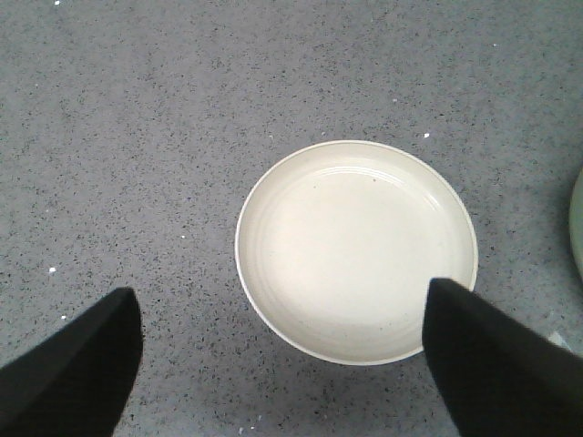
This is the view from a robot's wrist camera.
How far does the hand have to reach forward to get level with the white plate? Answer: 253 mm more.
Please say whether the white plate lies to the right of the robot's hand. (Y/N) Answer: Y.
